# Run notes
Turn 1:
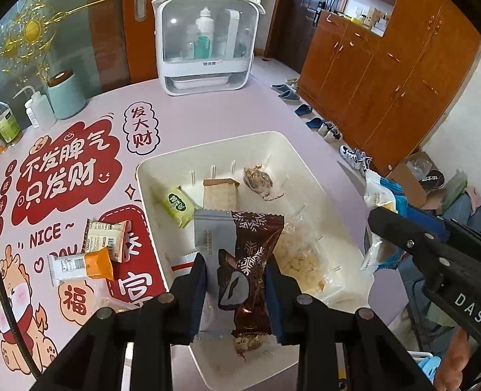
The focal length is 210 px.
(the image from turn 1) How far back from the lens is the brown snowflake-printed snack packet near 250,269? Approx. 0.108 m.
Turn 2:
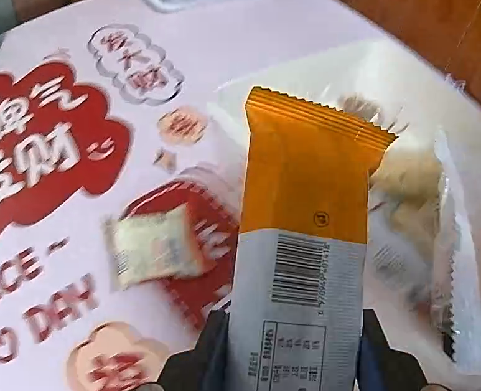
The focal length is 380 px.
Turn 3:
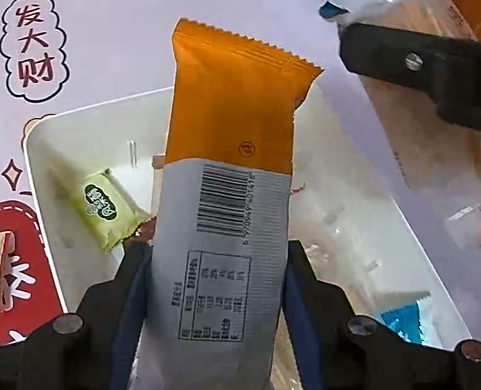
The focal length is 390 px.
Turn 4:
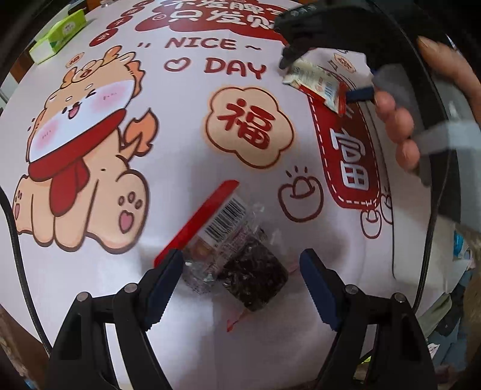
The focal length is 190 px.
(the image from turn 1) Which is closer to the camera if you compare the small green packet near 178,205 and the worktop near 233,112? The small green packet.
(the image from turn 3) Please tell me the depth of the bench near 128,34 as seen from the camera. Approx. 0.432 m.
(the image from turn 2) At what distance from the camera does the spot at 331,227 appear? Approx. 0.108 m.
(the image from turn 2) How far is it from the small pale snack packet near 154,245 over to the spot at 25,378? Approx. 0.161 m.
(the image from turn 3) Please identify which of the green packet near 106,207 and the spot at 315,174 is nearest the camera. The green packet near 106,207.
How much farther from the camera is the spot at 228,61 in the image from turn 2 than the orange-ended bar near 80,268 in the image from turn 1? 0.267 m.
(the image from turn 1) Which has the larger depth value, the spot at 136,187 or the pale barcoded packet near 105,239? The spot at 136,187.
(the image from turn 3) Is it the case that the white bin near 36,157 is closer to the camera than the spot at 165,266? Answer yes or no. No.
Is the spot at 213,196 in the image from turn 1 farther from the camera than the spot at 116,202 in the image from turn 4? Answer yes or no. Yes.
